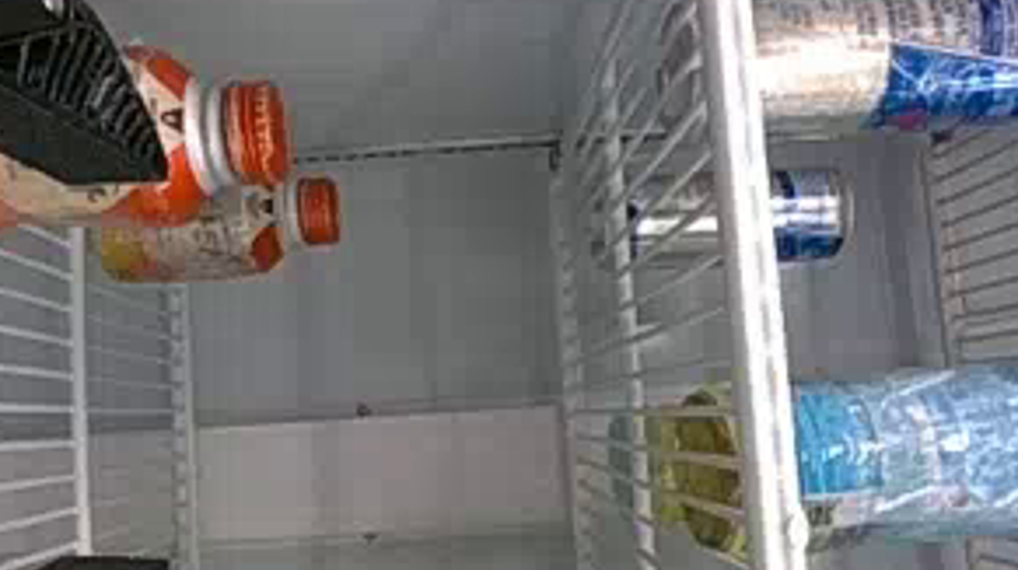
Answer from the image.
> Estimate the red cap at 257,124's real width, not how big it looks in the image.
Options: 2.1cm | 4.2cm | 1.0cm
2.1cm
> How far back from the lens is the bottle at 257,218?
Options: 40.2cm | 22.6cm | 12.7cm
40.2cm
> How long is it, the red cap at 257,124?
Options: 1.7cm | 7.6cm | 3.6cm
3.6cm
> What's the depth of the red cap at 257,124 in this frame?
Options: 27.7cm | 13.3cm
27.7cm
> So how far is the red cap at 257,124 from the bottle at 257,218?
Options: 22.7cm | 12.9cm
12.9cm
